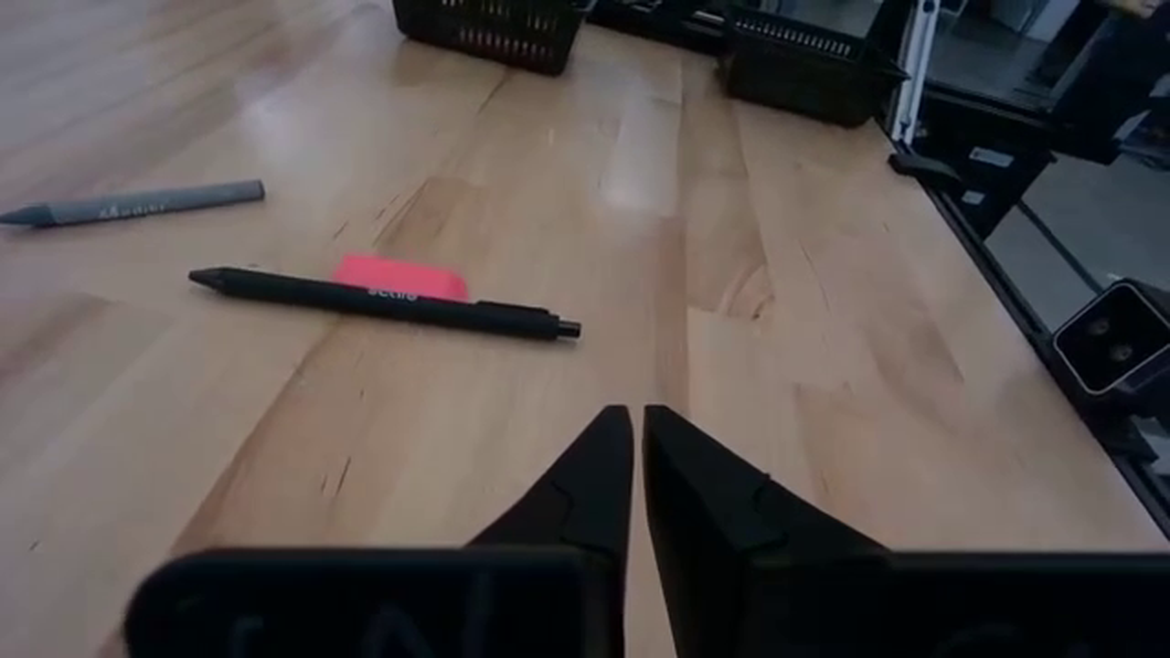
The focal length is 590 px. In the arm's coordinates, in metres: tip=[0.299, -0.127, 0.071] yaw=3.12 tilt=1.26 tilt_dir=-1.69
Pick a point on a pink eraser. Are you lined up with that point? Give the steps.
Pink eraser: pixel (404, 276)
Spot straight below the gripper: (550, 631)
Gap right in the picture ≈ -0.069 m
Gap up in the picture ≈ 0.129 m
Picture right, in the arm's axes = (cos(yaw), sin(yaw)) = (cos(3.12), sin(3.12)) = (-1.000, 0.022)
Picture up, in the arm's axes = (-sin(yaw), cos(yaw)) = (-0.022, -1.000)
Move = gap right · picture right + gap up · picture up = -0.069 · (-1.000, 0.022) + 0.129 · (-0.022, -1.000) = (0.066, -0.131) m
Target = tip + move = (0.299, -0.127) + (0.066, -0.131) = (0.365, -0.258) m
Distance to move = √(0.066² + (-0.131)²) = 0.147 m
Lined up (within 0.02 m)? 0.147 ≥ 0.02, so no
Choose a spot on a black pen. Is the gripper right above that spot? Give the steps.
Black pen: pixel (381, 304)
Spot straight below the gripper: (550, 631)
Gap right in the picture ≈ -0.073 m
Gap up in the picture ≈ 0.110 m
Picture right, in the arm's axes = (cos(yaw), sin(yaw)) = (cos(3.12), sin(3.12)) = (-1.000, 0.022)
Picture up, in the arm's axes = (-sin(yaw), cos(yaw)) = (-0.022, -1.000)
Move = gap right · picture right + gap up · picture up = -0.073 · (-1.000, 0.022) + 0.110 · (-0.022, -1.000) = (0.071, -0.112) m
Target = tip + move = (0.299, -0.127) + (0.071, -0.112) = (0.370, -0.239) m
Distance to move = √(0.071² + (-0.112)²) = 0.133 m
Lined up (within 0.02 m)? 0.133 ≥ 0.02, so no
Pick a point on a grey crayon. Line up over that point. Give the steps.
Grey crayon: pixel (127, 203)
Spot straight below the gripper: (550, 631)
Gap right in the picture ≈ -0.185 m
Gap up in the picture ≈ 0.148 m
Picture right, in the arm's axes = (cos(yaw), sin(yaw)) = (cos(3.12), sin(3.12)) = (-1.000, 0.022)
Picture up, in the arm's axes = (-sin(yaw), cos(yaw)) = (-0.022, -1.000)
Move = gap right · picture right + gap up · picture up = -0.185 · (-1.000, 0.022) + 0.148 · (-0.022, -1.000) = (0.182, -0.152) m
Target = tip + move = (0.299, -0.127) + (0.182, -0.152) = (0.481, -0.279) m
Distance to move = √(0.182² + (-0.152)²) = 0.237 m
Lined up before the move (within 0.02 m)? 0.237 ≥ 0.02, so no
